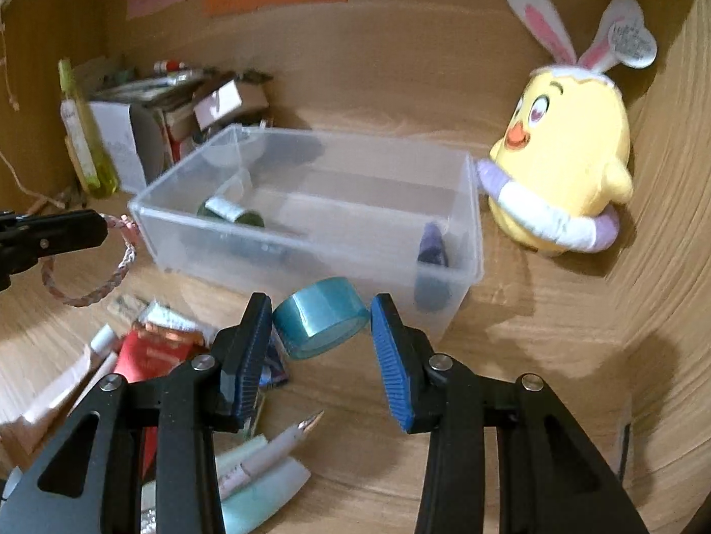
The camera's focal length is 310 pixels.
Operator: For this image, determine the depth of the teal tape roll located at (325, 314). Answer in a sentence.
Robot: The teal tape roll located at (325, 314) lies at roughly 11.1 cm from the camera.
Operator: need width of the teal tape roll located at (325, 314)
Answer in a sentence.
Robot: A gripper closing on the teal tape roll located at (325, 314) needs an opening of about 3.5 cm.
